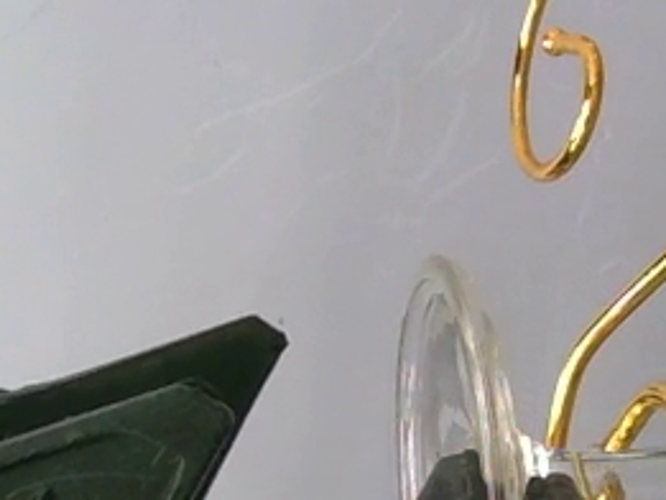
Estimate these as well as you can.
Which one is farther, camera-wise: the spot at (146, 360) or the spot at (412, 59)?
=> It would be the spot at (412, 59).
Measure the straight-line distance from the spot at (435, 235) to the spot at (493, 59).
=> I get 10.6 cm.
From where this photo was taken, how far away is the spot at (493, 59)?
=> About 64.0 cm from the camera.
